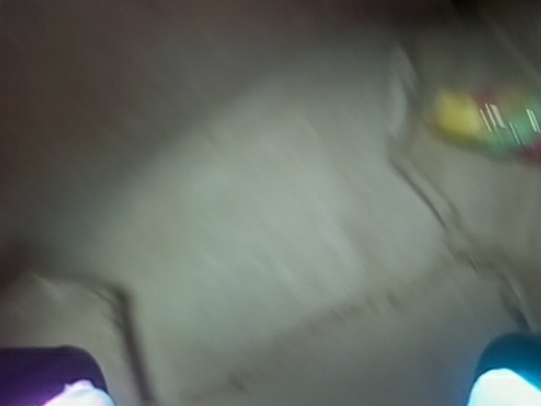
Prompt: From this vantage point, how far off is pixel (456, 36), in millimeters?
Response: Maybe 165 millimeters.

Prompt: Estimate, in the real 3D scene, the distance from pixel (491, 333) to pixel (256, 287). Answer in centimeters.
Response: approx 7.6 centimeters

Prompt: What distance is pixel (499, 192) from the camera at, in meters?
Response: Estimated at 0.154 meters.

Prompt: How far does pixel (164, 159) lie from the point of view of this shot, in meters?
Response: Estimated at 0.173 meters.

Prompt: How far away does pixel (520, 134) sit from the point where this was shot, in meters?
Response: Looks like 0.145 meters.

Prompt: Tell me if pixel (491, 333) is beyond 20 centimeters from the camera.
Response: No

